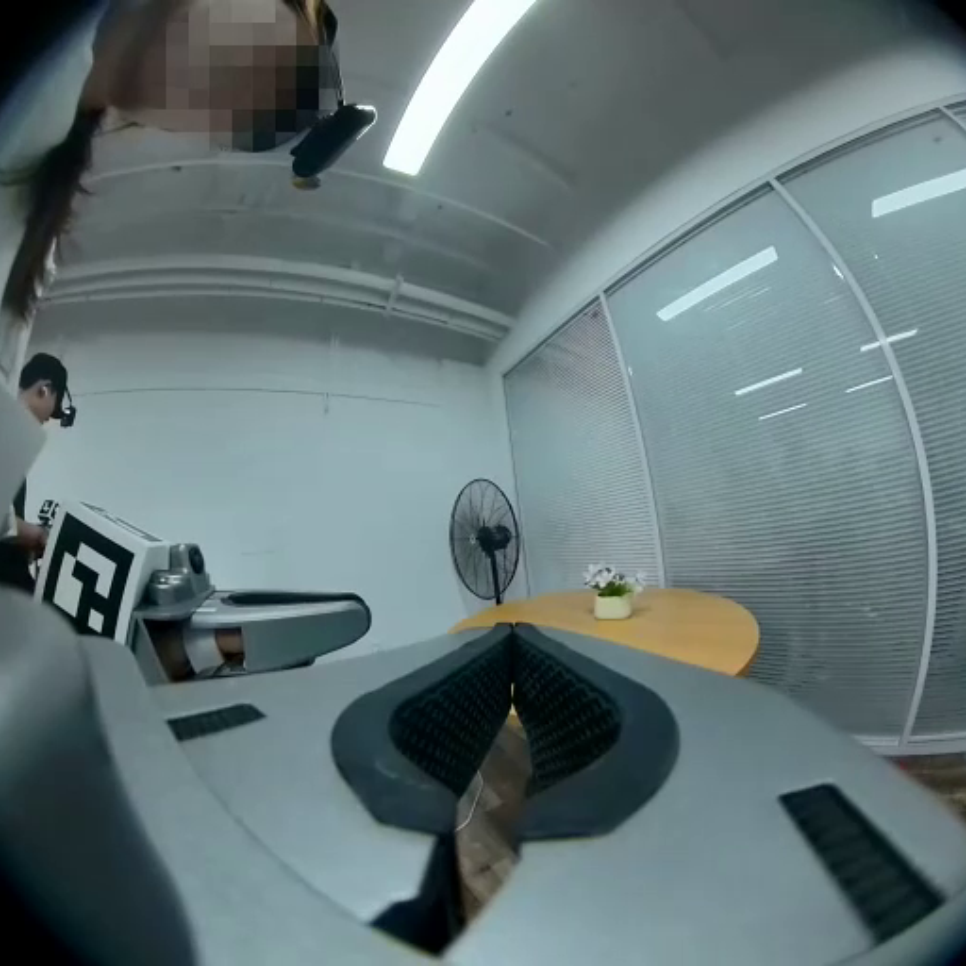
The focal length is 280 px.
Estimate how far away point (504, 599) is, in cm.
201.6
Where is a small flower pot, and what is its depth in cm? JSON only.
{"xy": [610, 608], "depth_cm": 87.3}
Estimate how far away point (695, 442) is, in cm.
112.8
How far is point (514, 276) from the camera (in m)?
2.172
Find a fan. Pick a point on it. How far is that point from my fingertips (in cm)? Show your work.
Where the fingertips would meet: at (497, 615), depth ~ 10.7 cm
Fan: at (483, 542), depth ~ 179.4 cm
Forward = object depth - fingertip depth = 179.4 - 10.7 = 168.7 cm
Right of the fingertips ~ -19.2 cm
Down from the fingertips ~ 33.7 cm
Distance = sqrt(forward**2 + right**2 + down**2) = sqrt(168.7**2 + (-19.2)**2 + 33.7**2) = 173.1 cm
